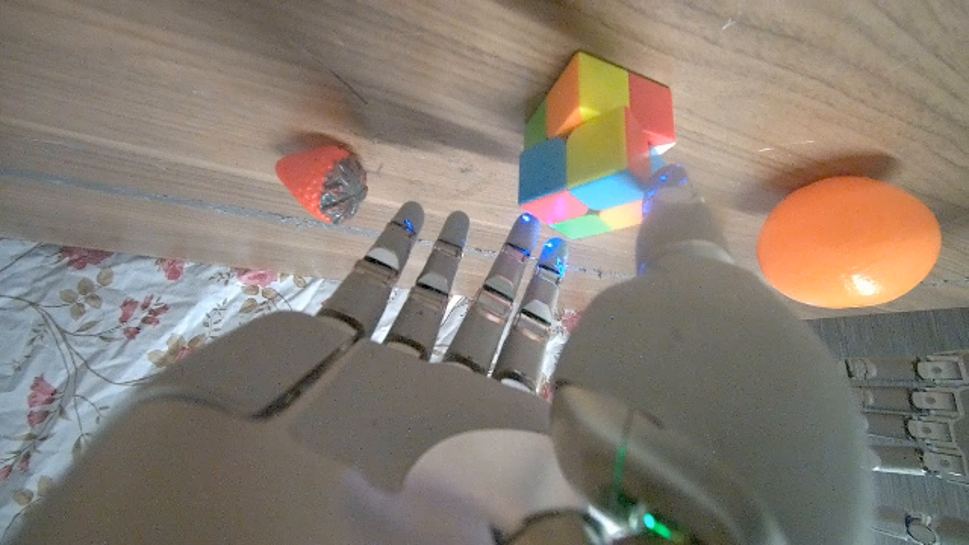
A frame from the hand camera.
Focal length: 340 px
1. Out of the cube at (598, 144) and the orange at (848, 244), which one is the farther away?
The orange is further away.
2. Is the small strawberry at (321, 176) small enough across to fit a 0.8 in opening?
no
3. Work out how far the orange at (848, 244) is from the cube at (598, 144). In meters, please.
About 0.159 m.
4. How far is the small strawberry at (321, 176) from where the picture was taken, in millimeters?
Looks like 183 mm.
